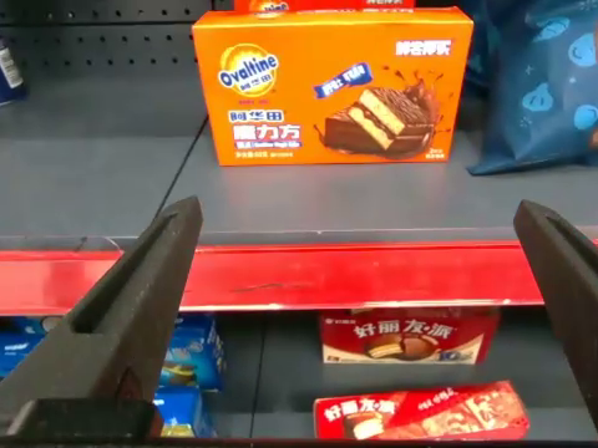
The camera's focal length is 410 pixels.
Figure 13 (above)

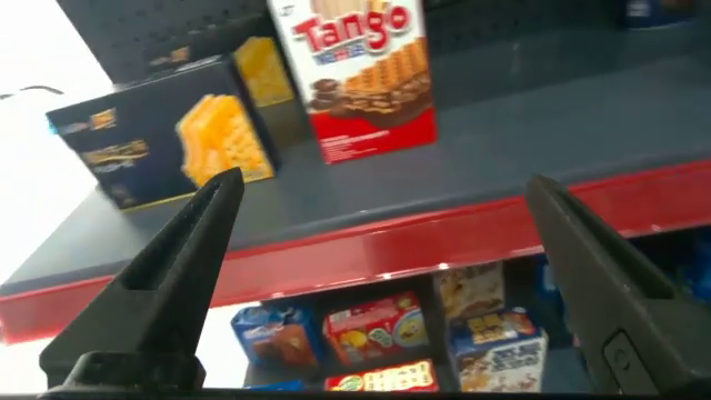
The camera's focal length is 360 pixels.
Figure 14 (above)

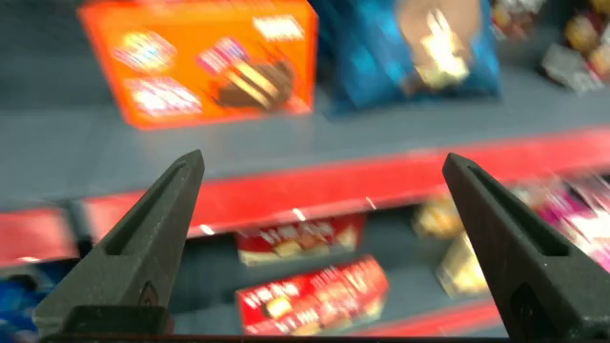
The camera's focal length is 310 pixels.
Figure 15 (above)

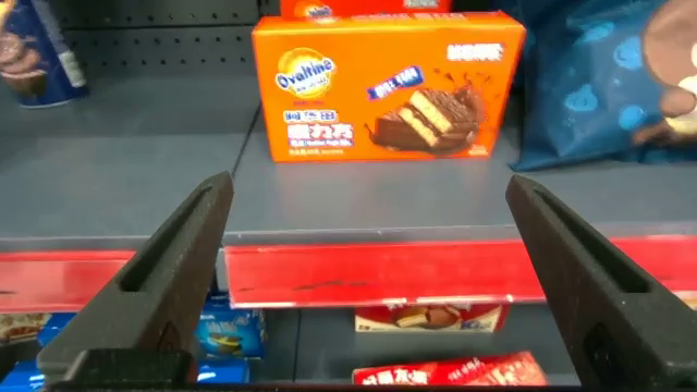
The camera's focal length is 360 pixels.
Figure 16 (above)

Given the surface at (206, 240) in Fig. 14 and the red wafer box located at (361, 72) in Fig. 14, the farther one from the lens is the red wafer box located at (361, 72) in Fig. 14.
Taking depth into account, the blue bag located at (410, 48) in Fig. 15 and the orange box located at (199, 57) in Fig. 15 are 19 centimetres apart.
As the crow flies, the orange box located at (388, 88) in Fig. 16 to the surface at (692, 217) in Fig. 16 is 21 centimetres.
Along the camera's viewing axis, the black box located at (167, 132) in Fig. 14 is 30 centimetres out.
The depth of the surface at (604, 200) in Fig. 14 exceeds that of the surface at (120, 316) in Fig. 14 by 16 centimetres.
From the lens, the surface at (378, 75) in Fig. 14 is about 27 centimetres away.
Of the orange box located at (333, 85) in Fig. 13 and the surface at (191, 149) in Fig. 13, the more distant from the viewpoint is the surface at (191, 149) in Fig. 13.
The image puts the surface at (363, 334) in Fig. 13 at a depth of 61 centimetres.
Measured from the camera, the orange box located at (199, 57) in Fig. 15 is 27 centimetres away.
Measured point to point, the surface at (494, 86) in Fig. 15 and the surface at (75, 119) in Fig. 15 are 43 centimetres apart.
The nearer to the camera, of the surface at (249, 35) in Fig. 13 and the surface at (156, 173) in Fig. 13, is the surface at (249, 35) in Fig. 13.
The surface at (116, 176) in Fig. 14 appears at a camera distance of 33 centimetres.
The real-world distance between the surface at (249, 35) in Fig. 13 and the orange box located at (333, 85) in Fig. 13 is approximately 6 centimetres.
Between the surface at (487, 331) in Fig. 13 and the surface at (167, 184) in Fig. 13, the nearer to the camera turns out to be the surface at (167, 184) in Fig. 13.
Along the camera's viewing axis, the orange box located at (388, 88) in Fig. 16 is 25 centimetres out.
